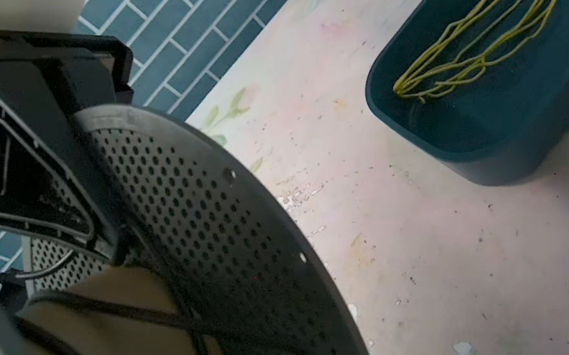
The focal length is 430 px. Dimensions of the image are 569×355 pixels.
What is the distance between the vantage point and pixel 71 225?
173 mm

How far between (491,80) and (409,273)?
175 mm

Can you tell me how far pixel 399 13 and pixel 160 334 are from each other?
1.535 feet

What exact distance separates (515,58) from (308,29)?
1.071ft

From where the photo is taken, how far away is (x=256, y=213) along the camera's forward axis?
124mm

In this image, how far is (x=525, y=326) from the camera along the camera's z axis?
276 mm

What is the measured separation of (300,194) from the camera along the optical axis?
18.78 inches

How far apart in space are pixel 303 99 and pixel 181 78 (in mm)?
312

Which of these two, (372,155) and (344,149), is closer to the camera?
(372,155)

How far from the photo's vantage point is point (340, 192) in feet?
1.434

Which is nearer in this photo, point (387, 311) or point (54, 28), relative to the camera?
point (54, 28)

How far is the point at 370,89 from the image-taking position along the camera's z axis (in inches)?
14.81

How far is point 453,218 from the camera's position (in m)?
0.342

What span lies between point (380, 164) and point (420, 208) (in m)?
0.067

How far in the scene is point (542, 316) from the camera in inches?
10.71

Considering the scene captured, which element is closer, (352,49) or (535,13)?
(535,13)

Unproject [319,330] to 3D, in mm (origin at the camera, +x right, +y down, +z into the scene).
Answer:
(10, 37, 117)

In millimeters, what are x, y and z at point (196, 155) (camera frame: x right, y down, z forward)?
(-25, -6, 134)

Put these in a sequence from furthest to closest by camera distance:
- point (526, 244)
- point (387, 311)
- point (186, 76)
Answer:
point (186, 76) > point (387, 311) > point (526, 244)

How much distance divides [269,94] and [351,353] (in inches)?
20.79

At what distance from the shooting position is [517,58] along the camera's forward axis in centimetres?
36.0

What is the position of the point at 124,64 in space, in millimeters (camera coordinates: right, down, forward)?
(-79, -54, 225)

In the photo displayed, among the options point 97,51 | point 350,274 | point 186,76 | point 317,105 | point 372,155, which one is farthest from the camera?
point 186,76
